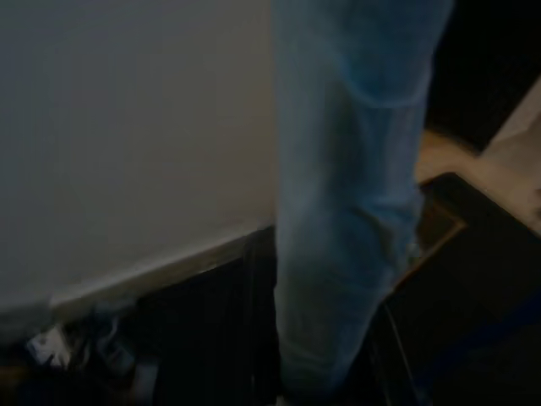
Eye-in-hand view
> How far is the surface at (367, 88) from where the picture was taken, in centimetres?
3.7 centimetres
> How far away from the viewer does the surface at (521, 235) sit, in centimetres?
98.7 centimetres
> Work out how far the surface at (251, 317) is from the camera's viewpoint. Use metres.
0.069 metres
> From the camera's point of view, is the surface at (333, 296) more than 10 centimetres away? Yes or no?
No
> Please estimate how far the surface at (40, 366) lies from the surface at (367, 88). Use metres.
0.697 metres
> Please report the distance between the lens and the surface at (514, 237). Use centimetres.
97.5 centimetres
